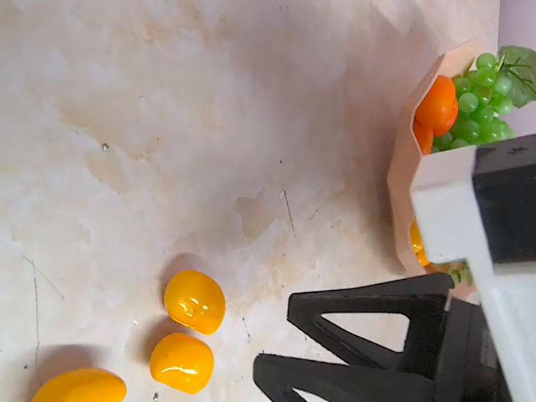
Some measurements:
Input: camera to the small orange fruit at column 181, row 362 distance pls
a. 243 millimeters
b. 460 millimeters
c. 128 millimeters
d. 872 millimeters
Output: a.
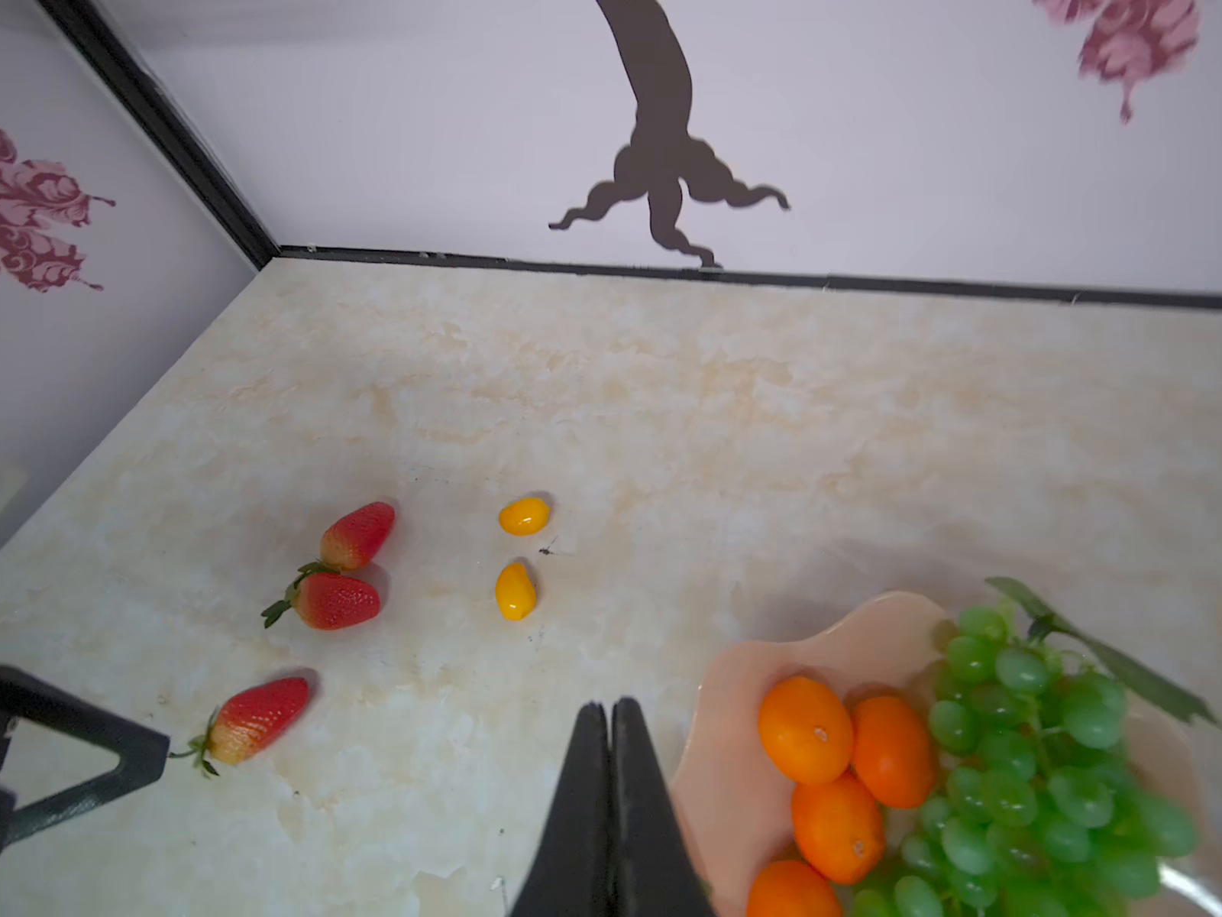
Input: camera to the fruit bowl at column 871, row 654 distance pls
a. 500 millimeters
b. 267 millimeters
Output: b.
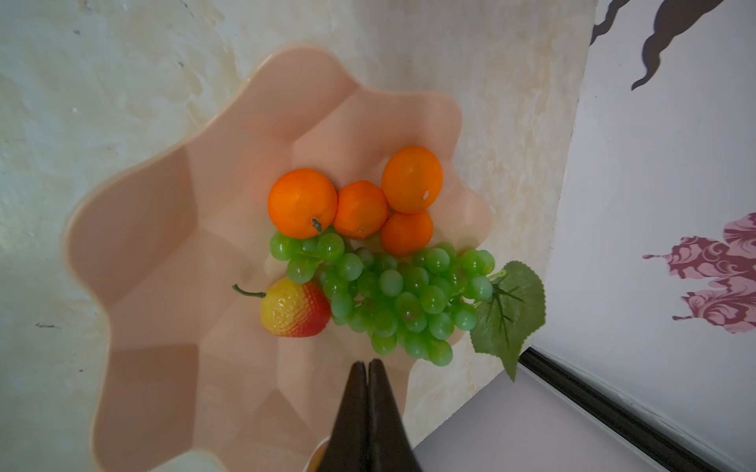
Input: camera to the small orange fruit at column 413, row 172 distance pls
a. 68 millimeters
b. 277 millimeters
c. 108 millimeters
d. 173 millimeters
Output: d.
